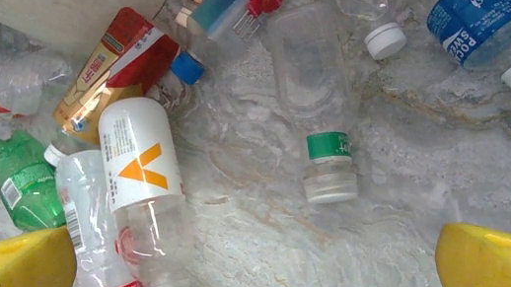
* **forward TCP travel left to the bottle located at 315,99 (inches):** 8.4
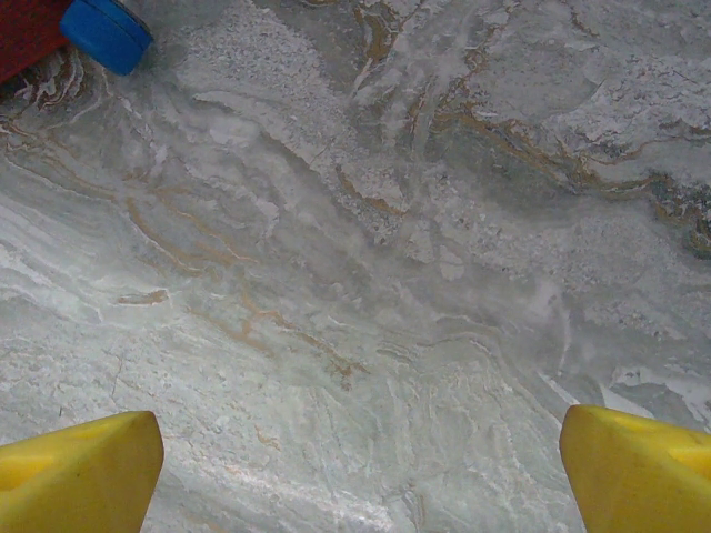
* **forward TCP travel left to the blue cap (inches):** 5.8
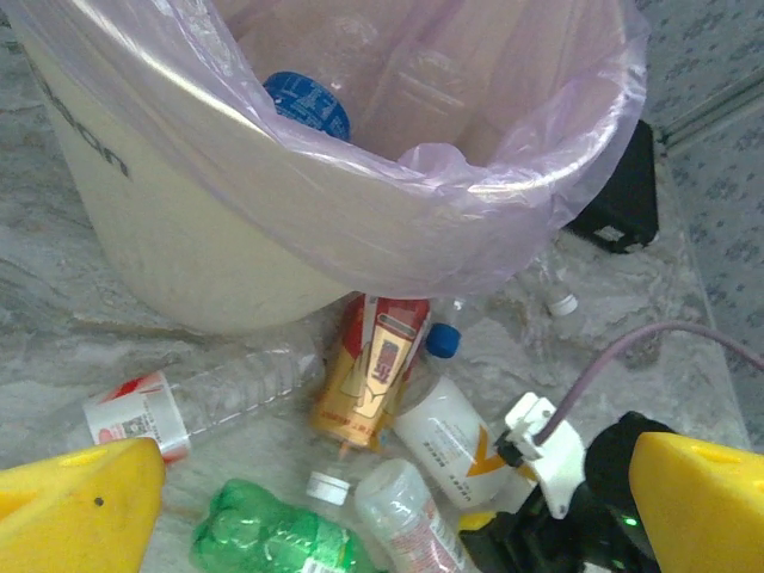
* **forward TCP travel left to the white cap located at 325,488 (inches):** 7.0
